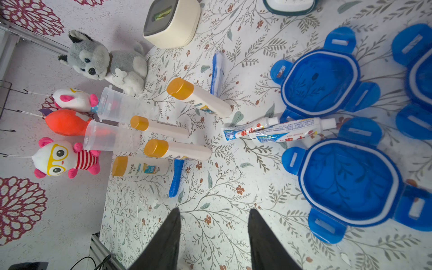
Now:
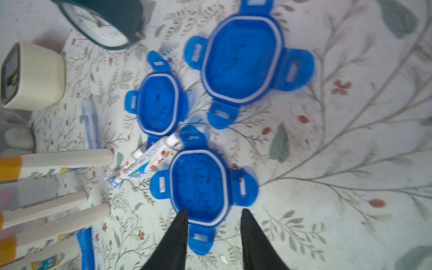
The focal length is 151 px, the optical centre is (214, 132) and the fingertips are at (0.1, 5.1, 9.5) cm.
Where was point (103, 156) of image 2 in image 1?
[227, 109]
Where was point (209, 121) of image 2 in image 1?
[395, 124]
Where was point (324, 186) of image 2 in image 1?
out of view
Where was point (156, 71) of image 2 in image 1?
[329, 49]
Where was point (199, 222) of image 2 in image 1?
[331, 212]
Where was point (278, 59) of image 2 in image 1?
out of view
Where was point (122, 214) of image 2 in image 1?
[223, 164]
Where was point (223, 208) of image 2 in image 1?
[377, 216]
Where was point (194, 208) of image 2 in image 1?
[325, 197]
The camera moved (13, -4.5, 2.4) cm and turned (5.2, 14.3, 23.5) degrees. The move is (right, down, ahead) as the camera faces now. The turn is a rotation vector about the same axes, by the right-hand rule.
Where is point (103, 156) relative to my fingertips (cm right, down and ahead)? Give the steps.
In image 1: (227, 109)
Lens distortion: small
With the camera's turn undone = (227, 109) rotated by (-5.2, -14.3, -23.5) degrees = (183, 127)
Disparity in x = 183 − 103 = 80 px
Pixels from centre = 183 − 214 = -31 px
Depth = (focal length × move right − pixels from centre × move ahead) ÷ disparity = (151 × 13 − (-31) × 2.4) ÷ 80 = (1963 − (-74.4)) ÷ 80 = 2037.4 ÷ 80 = 25.5 cm
Right of the camera ≈ -18.8 cm
Down from the camera ≈ 3.8 cm
From the fingertips = (right, down, depth) − fingertips = (-18.8, 3.8, 25.5) − (0.1, 5.1, 9.5) = (-18.9, -1.3, 16.0) cm
Is that point where the fingertips would close? no
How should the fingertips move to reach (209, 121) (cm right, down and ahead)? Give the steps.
In image 1: (395, 124)
Lens distortion: small
With the camera's turn undone = (395, 124) rotated by (-5.2, -14.3, -23.5) degrees = (311, 88)
Disparity in x = 311 − 209 = 102 px
Pixels from centre = 311 − 214 = 97 px
Depth = (focal length × move right − pixels from centre × move ahead) ÷ disparity = (151 × 13 − 97 × 2.4) ÷ 102 = (1963 − 232.8) ÷ 102 = 1730.2 ÷ 102 = 17.0 cm
Right of the camera ≈ -0.5 cm
Down from the camera ≈ -1.1 cm
From the fingertips = (right, down, depth) − fingertips = (-0.5, -1.1, 17.0) − (0.1, 5.1, 9.5) = (-0.6, -6.2, 7.5) cm
Is that point where the fingertips would close? no
